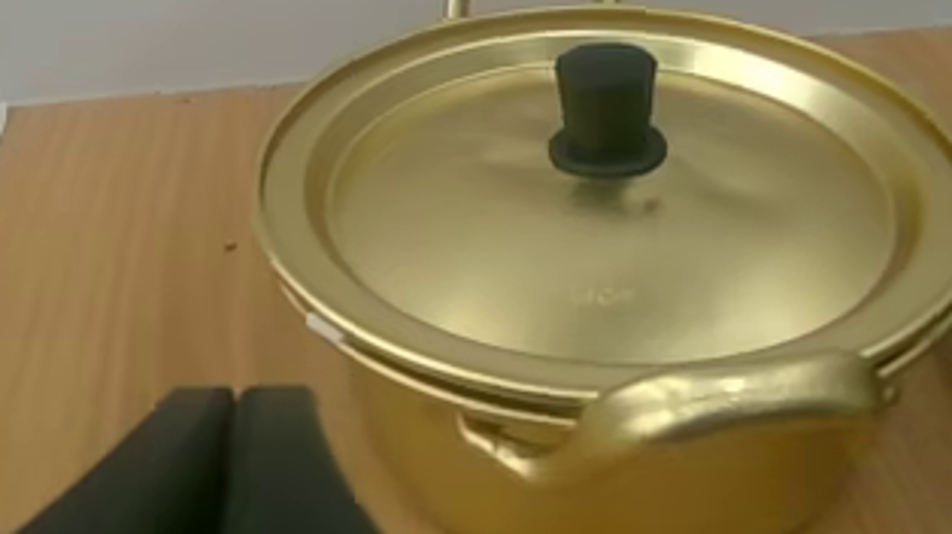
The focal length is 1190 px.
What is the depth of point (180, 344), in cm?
35.3
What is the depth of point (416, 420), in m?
0.250
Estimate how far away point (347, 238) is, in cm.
27.2
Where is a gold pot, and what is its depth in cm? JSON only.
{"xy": [629, 256], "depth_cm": 25.1}
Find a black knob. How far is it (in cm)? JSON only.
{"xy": [607, 80], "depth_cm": 26.3}
